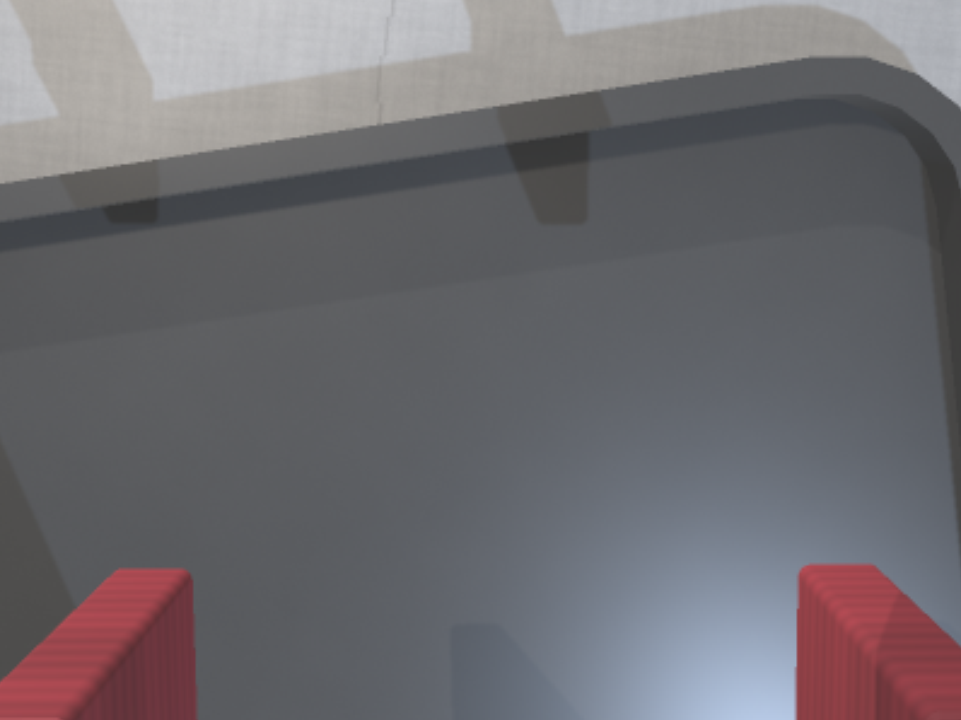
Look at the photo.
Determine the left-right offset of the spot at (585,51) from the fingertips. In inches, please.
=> 0.7 in right, roughly.
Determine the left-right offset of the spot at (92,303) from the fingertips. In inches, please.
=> 3.1 in left, roughly.
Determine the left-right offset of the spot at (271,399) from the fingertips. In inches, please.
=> 1.7 in left, roughly.
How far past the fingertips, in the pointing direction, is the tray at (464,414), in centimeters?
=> About 7.8 cm.
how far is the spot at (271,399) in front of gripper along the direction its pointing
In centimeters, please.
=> 7.8 cm in the pointing direction.
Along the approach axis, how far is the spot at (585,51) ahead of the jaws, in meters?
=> About 0.079 m.
